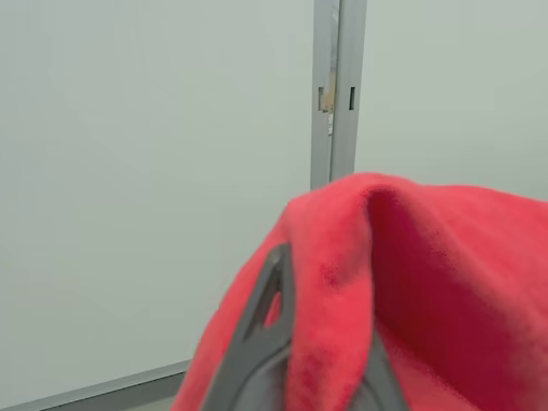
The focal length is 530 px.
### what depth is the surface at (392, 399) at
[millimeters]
69 mm

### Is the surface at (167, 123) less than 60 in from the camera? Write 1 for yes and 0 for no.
1

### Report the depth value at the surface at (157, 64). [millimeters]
682 mm

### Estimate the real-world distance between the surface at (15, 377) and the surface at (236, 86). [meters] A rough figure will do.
0.51 m

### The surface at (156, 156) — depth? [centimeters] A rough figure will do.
72 cm

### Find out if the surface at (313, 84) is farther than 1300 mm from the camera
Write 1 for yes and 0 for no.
0

